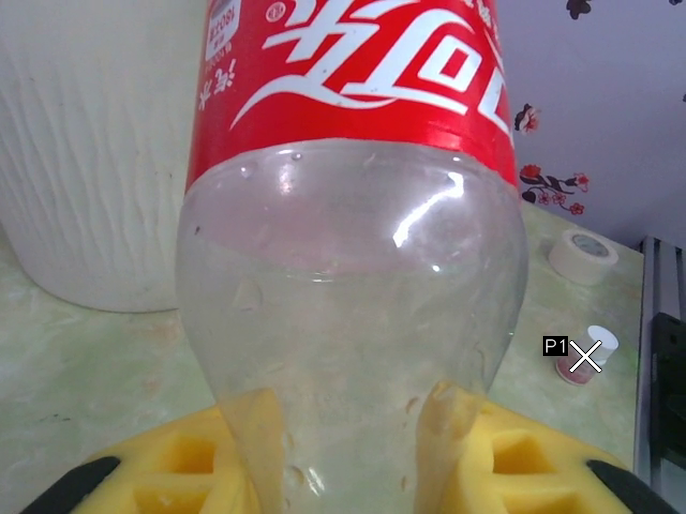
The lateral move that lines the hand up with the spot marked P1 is 19.9cm right.
